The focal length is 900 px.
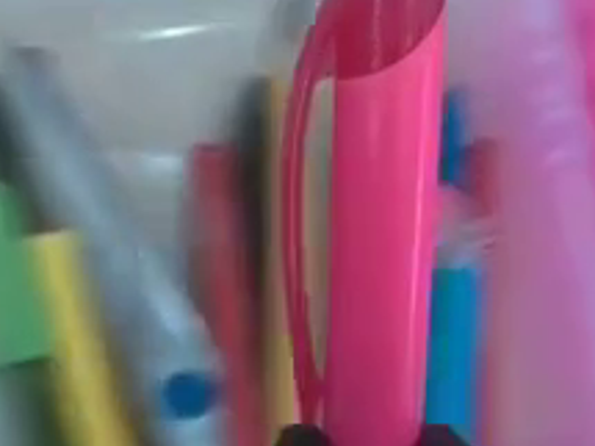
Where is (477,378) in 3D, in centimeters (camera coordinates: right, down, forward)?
(4.2, 3.7, 21.2)

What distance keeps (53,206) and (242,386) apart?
52 millimetres

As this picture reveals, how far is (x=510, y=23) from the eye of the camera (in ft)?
0.744

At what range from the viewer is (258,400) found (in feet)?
0.579

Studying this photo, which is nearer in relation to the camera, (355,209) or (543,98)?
(355,209)

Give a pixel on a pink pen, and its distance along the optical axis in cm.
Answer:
(361, 220), 9.3 cm

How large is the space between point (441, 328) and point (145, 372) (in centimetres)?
6.4

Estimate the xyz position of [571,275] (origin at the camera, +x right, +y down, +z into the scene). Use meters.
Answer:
(0.068, 0.013, 0.225)

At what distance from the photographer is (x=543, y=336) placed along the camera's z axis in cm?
22.0

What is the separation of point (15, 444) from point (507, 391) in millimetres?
114

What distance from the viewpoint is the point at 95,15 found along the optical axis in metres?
0.200

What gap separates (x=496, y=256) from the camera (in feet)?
0.714

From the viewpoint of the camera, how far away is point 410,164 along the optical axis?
0.092 meters

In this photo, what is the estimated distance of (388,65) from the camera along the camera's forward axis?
0.091 meters

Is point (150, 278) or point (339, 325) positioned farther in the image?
point (150, 278)

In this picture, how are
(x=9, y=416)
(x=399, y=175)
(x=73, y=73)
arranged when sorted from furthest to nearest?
1. (x=73, y=73)
2. (x=9, y=416)
3. (x=399, y=175)

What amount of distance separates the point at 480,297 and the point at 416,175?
0.113 metres

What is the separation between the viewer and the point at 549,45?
0.228 metres
